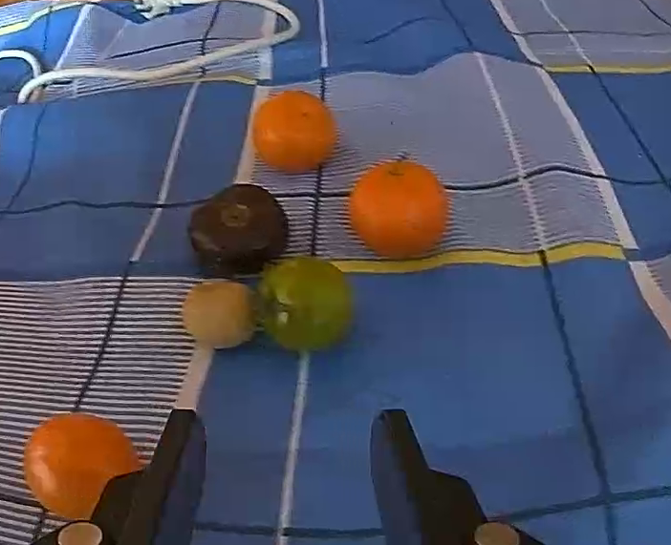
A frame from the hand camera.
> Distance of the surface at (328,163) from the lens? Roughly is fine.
27 centimetres
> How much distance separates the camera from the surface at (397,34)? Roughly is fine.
35 centimetres
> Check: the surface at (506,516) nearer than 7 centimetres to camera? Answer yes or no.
no
